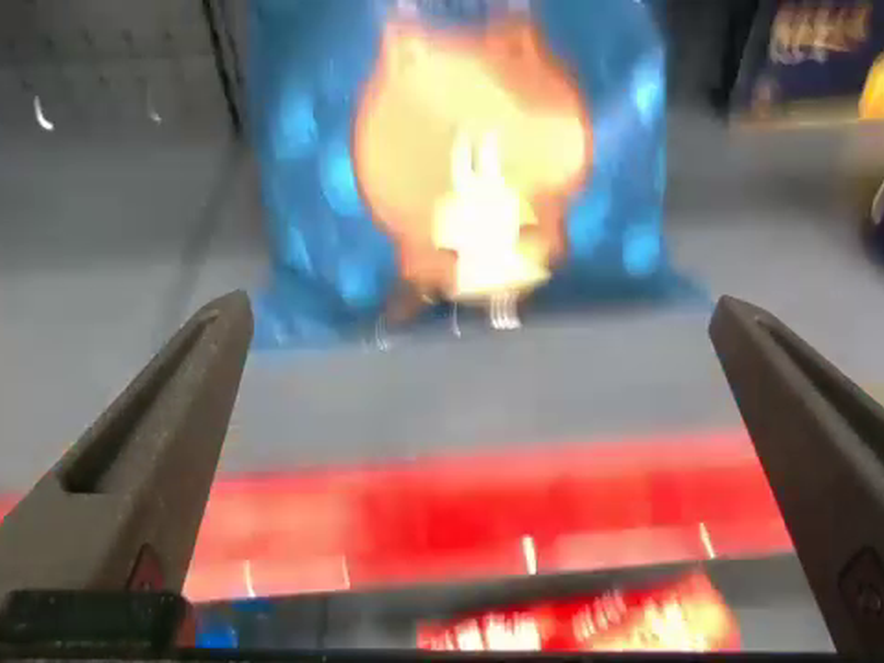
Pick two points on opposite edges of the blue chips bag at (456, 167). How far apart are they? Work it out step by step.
Physical span ~ 15.1 cm
Edge pixels: (261, 173), (663, 161)
Span in the image = sqrt((663 - 261)**2 + (173 - 161)**2) = 402 px
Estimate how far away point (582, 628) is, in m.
0.444
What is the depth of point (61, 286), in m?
0.294
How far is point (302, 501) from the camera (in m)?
0.208
